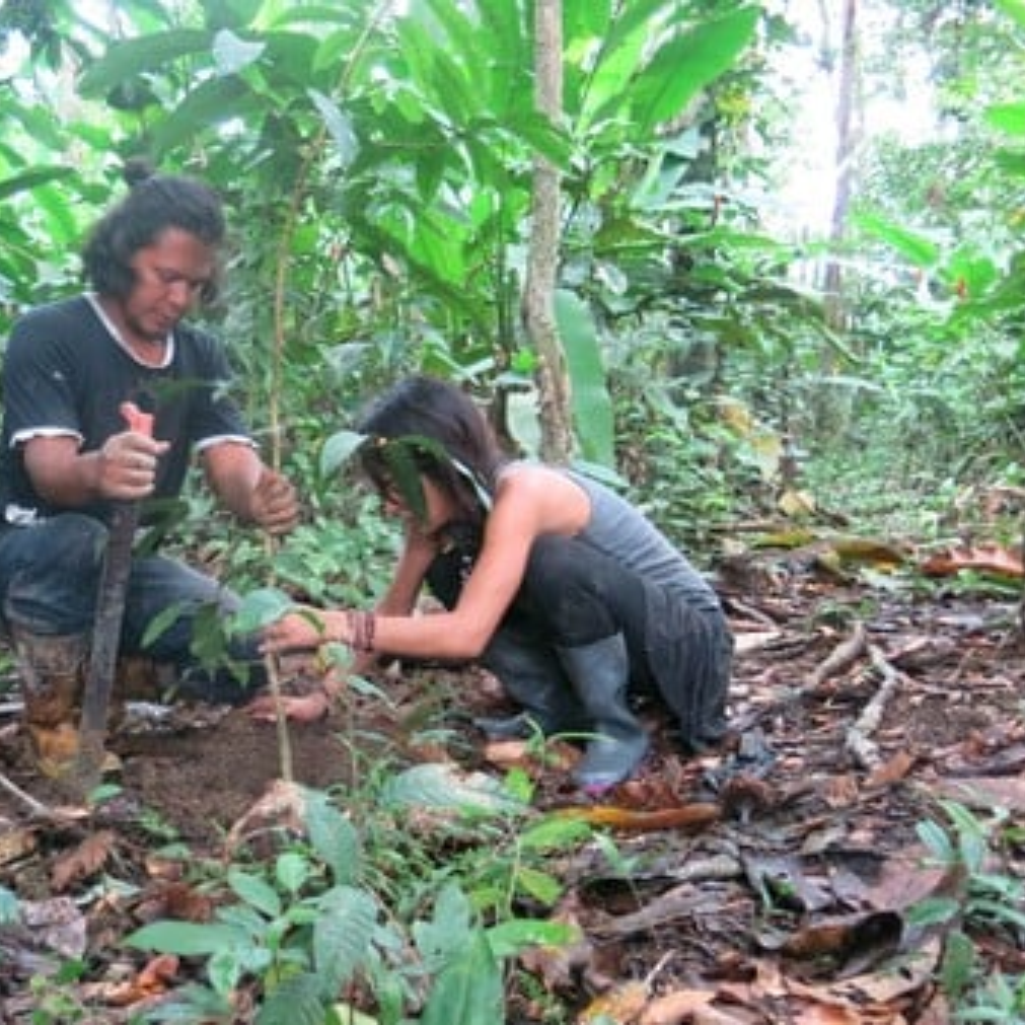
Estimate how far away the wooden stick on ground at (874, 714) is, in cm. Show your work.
Opposite edges: (886, 655), (860, 767)
Real size ~ 23.5 cm
Apparent size = sqrt((886 - 860)**2 + (767 - 655)**2) = 115 px
Focal length ~ 1500 px
Distance = focal length * real size / apparent size = 1500 * 23.5 / 115 = 306.5 cm
